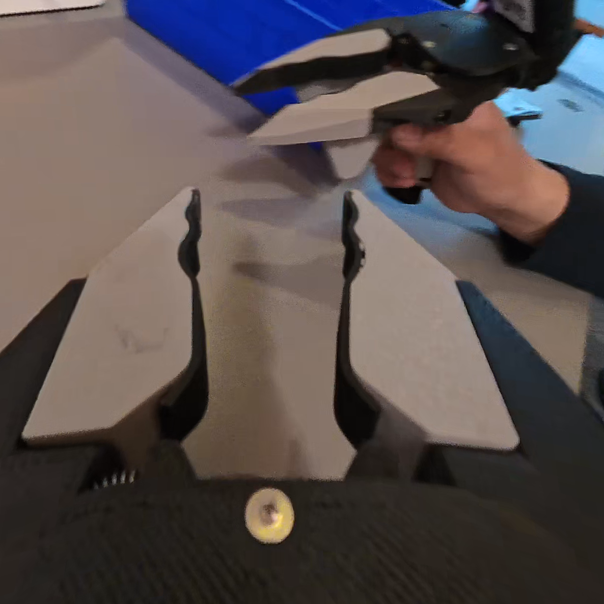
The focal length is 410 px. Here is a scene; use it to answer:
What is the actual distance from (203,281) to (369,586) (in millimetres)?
203

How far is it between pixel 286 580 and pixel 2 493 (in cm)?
3.9

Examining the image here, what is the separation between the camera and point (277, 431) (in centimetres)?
20.9

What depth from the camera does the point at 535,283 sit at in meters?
0.34

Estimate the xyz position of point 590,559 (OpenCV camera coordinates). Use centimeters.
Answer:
(3.4, 3.0, 5.9)

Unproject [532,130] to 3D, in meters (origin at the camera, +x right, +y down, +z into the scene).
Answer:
(0.295, -0.227, 0.521)

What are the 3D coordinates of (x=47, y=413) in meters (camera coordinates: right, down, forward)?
(-0.041, 0.017, 0.066)

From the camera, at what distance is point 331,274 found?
0.898 ft

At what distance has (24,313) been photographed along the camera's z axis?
7.68 inches

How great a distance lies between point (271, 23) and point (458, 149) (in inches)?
6.85

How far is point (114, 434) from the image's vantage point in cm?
6.5

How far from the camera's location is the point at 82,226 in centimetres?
22.9

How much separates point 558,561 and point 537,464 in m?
0.01

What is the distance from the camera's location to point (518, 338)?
84 millimetres

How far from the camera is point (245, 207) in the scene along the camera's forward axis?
0.921 ft

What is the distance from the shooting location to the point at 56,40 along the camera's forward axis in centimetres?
31.6
